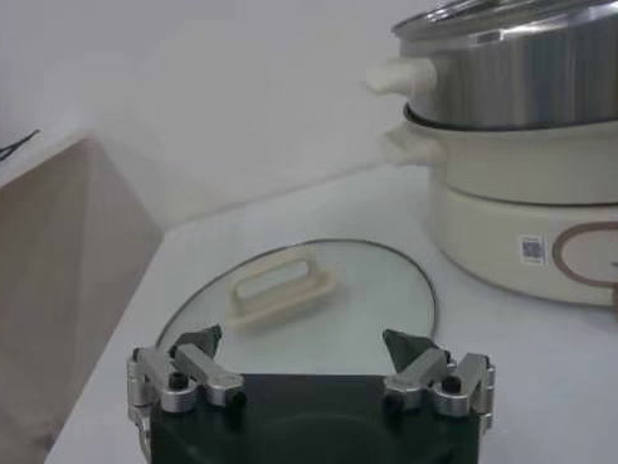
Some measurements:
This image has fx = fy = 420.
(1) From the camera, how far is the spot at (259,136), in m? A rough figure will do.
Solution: ~0.67 meters.
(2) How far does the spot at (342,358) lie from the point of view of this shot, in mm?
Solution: ~349 millimeters.
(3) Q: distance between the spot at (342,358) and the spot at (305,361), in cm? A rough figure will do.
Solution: ~3 centimeters.
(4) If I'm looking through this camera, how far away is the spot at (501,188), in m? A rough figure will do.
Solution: ~0.31 meters.
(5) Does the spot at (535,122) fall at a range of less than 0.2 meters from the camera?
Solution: No.
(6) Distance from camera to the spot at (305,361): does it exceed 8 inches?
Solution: Yes.
